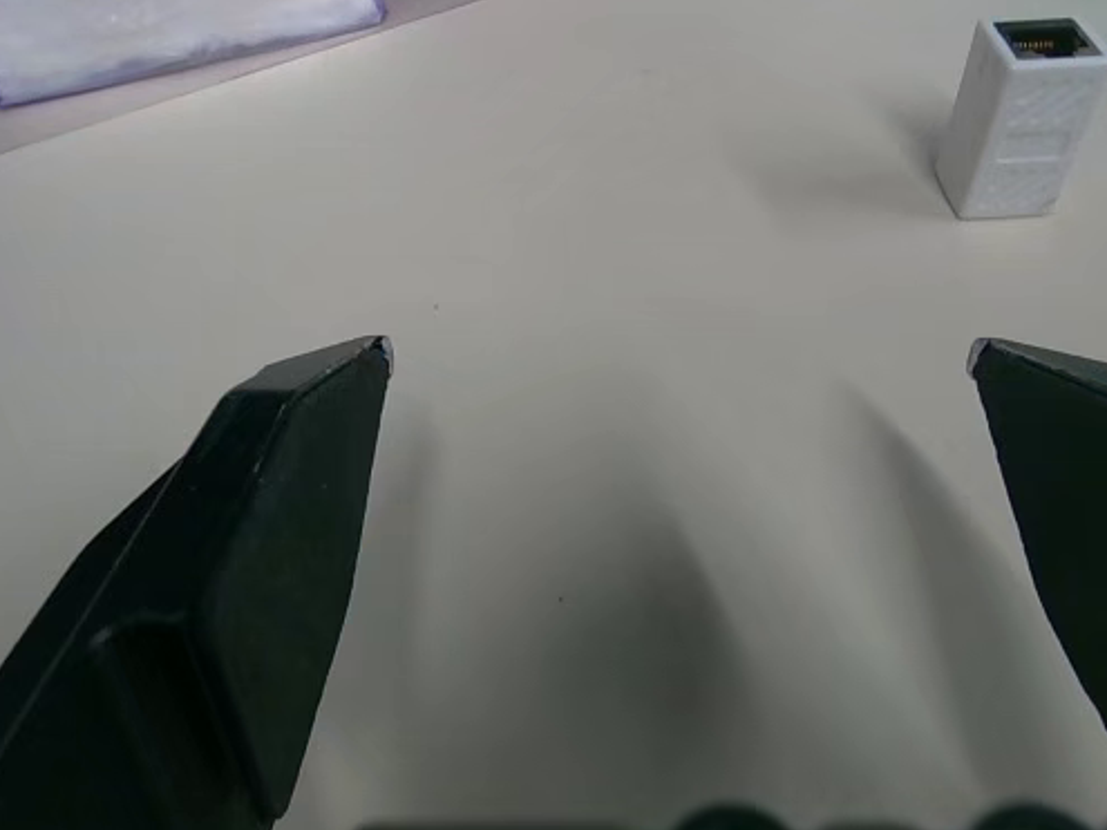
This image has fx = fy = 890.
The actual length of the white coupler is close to thirty-seven millimetres.
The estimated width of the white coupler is twenty-three millimetres.
